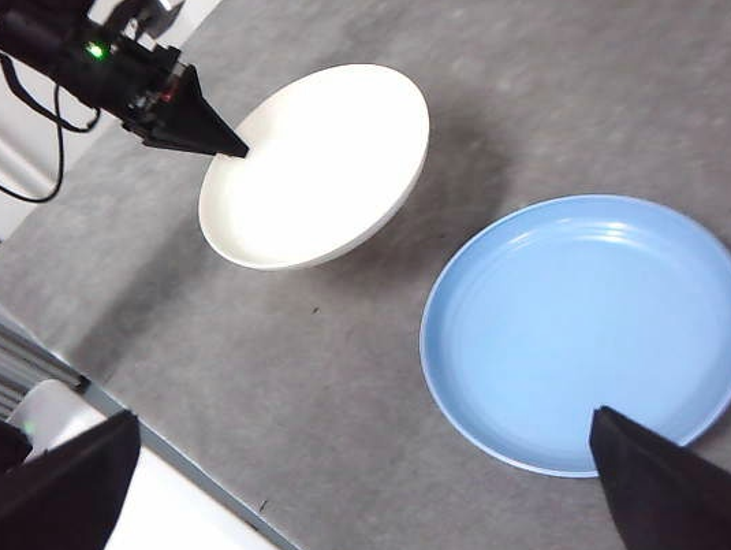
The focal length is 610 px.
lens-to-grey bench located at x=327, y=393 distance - 46.4 cm
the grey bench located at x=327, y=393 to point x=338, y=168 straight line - 17.7 cm
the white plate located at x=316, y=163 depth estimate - 50.2 cm
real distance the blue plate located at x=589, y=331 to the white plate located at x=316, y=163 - 24.7 cm
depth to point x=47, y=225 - 74.6 cm
